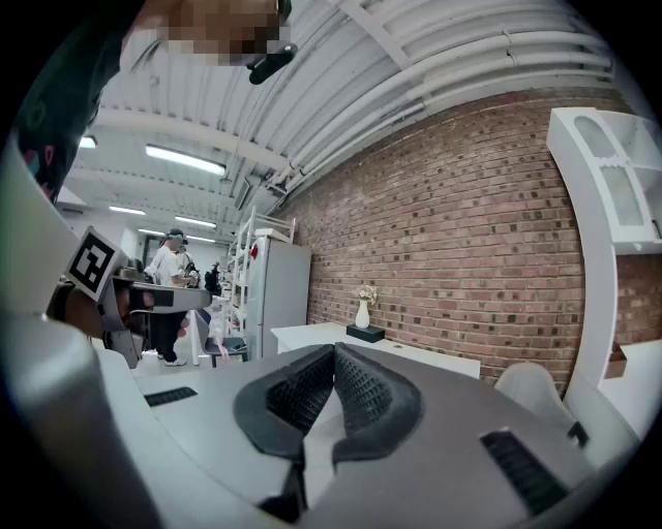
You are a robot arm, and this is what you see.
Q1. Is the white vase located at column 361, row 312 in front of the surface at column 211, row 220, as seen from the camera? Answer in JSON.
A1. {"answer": true}

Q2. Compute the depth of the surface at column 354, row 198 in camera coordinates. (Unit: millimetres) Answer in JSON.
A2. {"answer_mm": 1551}

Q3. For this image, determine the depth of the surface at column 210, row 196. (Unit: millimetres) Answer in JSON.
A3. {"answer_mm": 3299}

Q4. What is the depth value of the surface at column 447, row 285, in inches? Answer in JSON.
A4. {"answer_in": 32.6}

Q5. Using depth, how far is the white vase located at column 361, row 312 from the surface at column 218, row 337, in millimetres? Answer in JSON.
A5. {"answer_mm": 1368}

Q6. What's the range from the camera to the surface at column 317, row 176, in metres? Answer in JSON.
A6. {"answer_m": 2.246}

